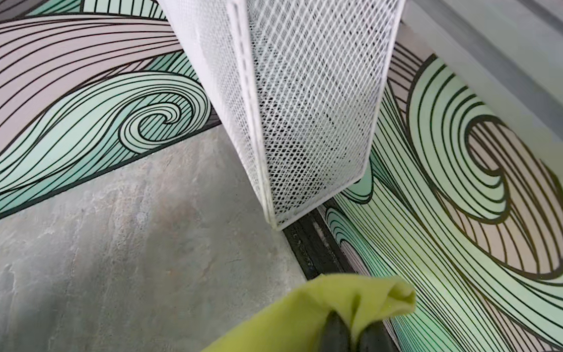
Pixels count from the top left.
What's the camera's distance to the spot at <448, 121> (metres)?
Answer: Roughly 0.18 metres.
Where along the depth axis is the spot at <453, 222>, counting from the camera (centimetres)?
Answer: Roughly 23 centimetres.
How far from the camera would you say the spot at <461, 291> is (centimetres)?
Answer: Roughly 26 centimetres.
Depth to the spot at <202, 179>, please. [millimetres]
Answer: Roughly 563 millimetres.
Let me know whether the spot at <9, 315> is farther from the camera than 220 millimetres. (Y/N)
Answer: Y.
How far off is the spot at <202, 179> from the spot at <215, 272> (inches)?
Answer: Roughly 5 inches.
